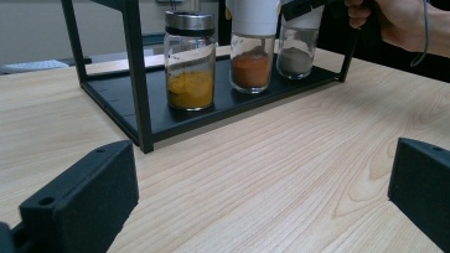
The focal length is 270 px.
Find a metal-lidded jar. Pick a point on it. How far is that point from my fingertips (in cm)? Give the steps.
Where the fingertips would meet: pixel (258, 148), depth ≈ 11.2 cm
Metal-lidded jar: pixel (189, 45), depth ≈ 31.1 cm
Forward = object depth - fingertip depth = 31.1 - 11.2 = 19.9 cm
Right of the fingertips ≈ -6.2 cm
Down from the fingertips ≈ -10.8 cm
Distance = sqrt(forward^2 + right^2 + down^2) = sqrt(19.9^2 + (-6.2)^2 + (-10.8)^2) = 23.5 cm
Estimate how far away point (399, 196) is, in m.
0.093
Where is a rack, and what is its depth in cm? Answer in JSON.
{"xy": [138, 110], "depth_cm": 25.4}
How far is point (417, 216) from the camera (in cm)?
8.7
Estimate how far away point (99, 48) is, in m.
1.483
